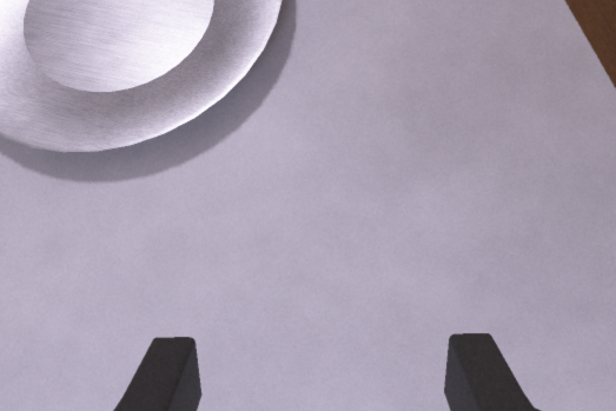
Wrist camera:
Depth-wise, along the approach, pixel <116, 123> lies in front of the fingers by 22 centimeters.
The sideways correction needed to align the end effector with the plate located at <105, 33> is 14 centimeters to the left.
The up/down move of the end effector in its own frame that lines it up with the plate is 7 centimeters up.
